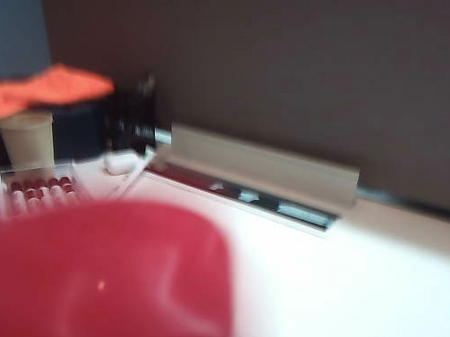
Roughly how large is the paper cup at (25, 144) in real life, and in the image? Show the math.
Physical size ≈ 8.2 cm
Edges: (23, 112), (27, 166)
Apparent size = √((27 − 23)² + (166 − 112)²) = 54 px
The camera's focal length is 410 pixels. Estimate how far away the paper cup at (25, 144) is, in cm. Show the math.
Distance = focal length × physical size / apparent size = 410 × 8.2 / 54 = 62.3 cm
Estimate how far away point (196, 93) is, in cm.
72.6
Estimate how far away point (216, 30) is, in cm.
65.2
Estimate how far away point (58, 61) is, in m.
0.919
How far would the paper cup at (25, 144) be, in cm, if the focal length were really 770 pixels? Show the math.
Distance = focal length × physical size / apparent size = 770 × 8.2 / 54 = 116.9 cm
